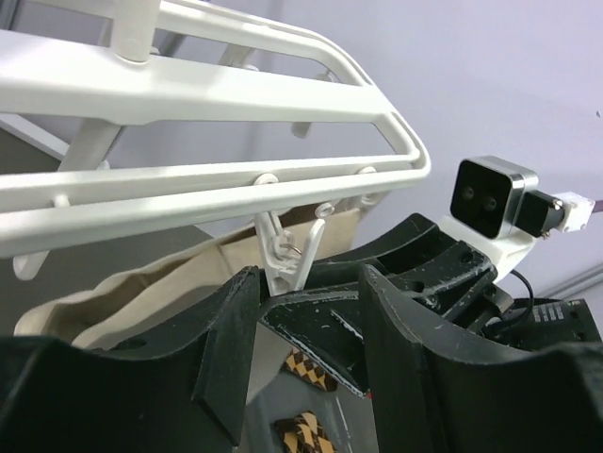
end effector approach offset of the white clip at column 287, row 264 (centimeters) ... 1.9
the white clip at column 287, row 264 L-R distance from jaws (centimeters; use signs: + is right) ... -1.0
